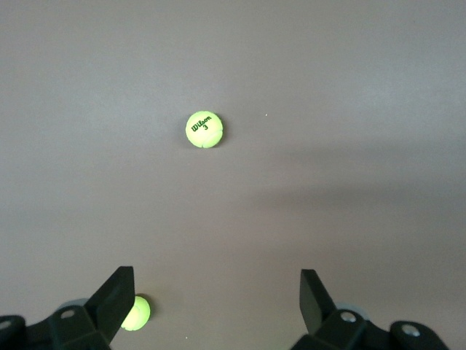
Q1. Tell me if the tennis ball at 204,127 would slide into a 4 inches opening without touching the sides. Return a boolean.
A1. True

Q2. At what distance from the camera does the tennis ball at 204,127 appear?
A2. 502 millimeters

